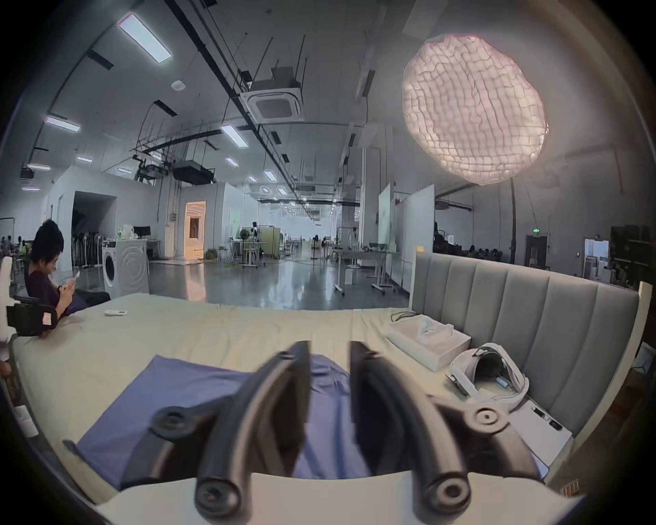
In terms of distance to the camera, between the surface at 267,277 and the surface at 228,169 the larger belongs to the surface at 228,169.
The surface at 211,163 has a depth from the camera of 6.07 m.
Comparing the surface at 227,237 and the surface at 172,290, the smaller distance from the camera belongs to the surface at 172,290.
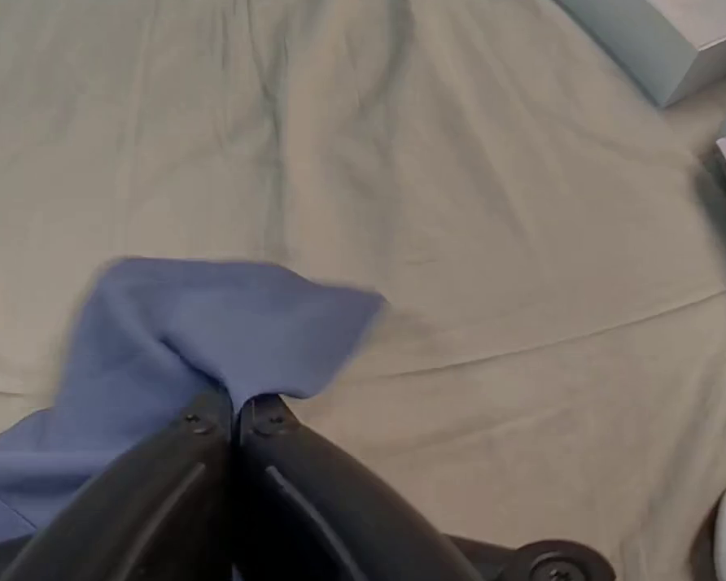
In terms of distance to the camera, between the surface at 487,93 and the surface at 587,372 the larger belongs to the surface at 487,93.
The surface at 501,208 has a depth from the camera of 0.26 m.
Comparing the surface at 42,413 and the surface at 105,56, the smaller distance from the camera belongs to the surface at 42,413.
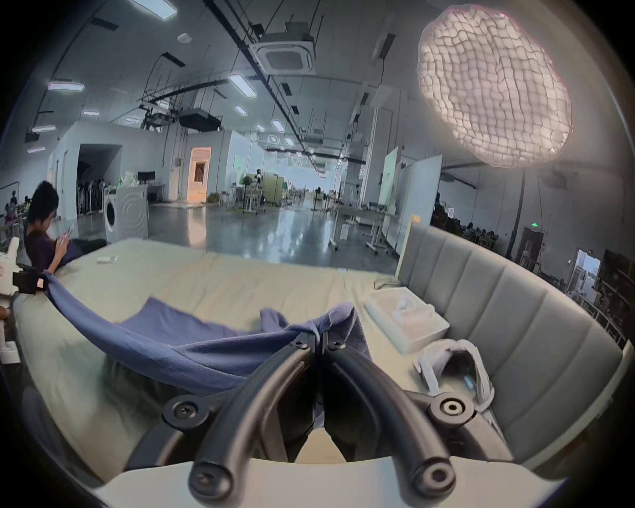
The surface at 301,184 has a depth from the camera of 6.96 m.
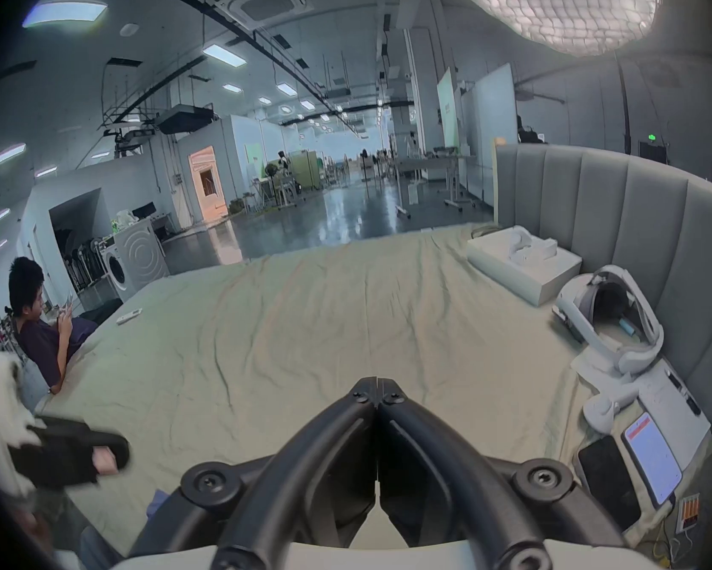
The surface at 375,152 has a depth from the camera of 6.17 m.
